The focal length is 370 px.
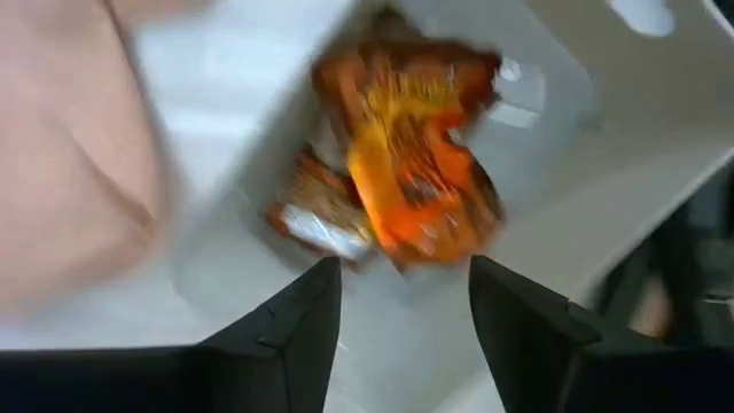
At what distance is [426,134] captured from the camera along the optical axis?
16.4 cm

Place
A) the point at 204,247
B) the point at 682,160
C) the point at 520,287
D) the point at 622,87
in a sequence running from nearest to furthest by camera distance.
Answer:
the point at 520,287
the point at 682,160
the point at 622,87
the point at 204,247

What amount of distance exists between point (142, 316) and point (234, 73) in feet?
0.55

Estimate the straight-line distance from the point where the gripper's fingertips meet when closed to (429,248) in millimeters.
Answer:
73

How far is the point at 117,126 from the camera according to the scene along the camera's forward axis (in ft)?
0.64

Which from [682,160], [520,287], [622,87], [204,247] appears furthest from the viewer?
[204,247]

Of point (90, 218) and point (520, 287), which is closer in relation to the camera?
point (520, 287)

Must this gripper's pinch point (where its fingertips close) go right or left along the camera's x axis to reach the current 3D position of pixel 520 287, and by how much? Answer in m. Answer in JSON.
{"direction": "right", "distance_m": 0.022}

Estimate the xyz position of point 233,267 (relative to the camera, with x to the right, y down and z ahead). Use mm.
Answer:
(-87, 37, 232)

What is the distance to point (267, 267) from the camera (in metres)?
0.23

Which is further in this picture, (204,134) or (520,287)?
(204,134)

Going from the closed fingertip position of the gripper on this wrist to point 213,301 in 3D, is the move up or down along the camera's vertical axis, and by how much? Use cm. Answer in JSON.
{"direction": "down", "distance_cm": 4.1}

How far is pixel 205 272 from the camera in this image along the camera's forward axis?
9.12 inches

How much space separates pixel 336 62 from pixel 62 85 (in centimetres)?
14.9

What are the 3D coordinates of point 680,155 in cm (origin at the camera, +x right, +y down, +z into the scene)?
(12.1, -2.1, 14.6)

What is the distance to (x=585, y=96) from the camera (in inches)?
7.90

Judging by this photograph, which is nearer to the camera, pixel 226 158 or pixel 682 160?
pixel 682 160

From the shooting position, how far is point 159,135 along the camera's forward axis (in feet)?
0.67

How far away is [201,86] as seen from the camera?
7.75 inches

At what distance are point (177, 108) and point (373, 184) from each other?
4.66 inches

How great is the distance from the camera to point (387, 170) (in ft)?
0.55

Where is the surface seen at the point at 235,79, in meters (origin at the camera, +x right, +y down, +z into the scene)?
(-0.073, -0.068, 0.196)

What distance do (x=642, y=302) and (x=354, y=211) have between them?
0.20 metres

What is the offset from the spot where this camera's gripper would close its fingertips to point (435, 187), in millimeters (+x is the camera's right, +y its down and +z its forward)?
(18, -28, 63)

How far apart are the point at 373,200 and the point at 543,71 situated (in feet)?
0.38

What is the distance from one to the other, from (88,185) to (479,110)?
207 millimetres

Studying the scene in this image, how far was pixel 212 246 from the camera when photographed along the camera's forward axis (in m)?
0.23
